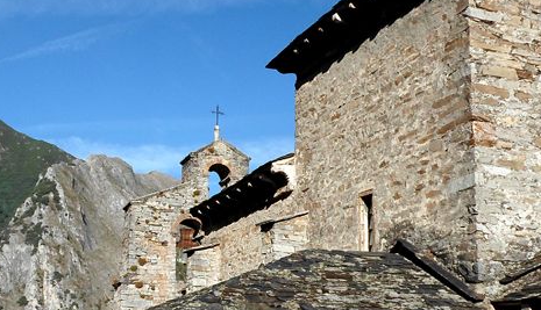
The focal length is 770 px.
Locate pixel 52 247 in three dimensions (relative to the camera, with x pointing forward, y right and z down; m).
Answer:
(74.48, -21.36, 9.14)

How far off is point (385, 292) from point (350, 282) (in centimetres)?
39

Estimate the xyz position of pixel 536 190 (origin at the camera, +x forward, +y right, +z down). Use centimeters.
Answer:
(922, 314, 43)

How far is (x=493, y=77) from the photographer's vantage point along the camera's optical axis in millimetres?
9330

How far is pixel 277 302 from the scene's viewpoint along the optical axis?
7.84 meters

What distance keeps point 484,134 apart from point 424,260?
168cm

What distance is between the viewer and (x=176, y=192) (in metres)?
19.2

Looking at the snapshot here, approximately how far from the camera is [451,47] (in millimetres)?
9548

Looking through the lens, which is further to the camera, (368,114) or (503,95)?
(368,114)

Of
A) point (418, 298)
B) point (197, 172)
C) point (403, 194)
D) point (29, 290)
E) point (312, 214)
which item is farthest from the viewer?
point (29, 290)

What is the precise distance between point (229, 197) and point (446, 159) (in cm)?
719

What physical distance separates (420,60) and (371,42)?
133 cm

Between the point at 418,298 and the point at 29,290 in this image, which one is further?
the point at 29,290

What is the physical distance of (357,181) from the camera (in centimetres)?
1136

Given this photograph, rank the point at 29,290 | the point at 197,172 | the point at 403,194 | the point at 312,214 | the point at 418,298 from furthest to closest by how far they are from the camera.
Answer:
the point at 29,290
the point at 197,172
the point at 312,214
the point at 403,194
the point at 418,298

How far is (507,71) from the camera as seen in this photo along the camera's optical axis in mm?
9416

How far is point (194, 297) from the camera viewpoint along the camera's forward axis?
7911mm

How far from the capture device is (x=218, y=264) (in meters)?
16.8

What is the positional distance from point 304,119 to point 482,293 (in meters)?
5.31

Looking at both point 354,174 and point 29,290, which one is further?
point 29,290

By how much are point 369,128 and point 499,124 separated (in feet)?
7.83

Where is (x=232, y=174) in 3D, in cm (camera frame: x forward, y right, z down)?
(2076, -104, 54)

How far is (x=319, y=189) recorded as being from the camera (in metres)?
12.5
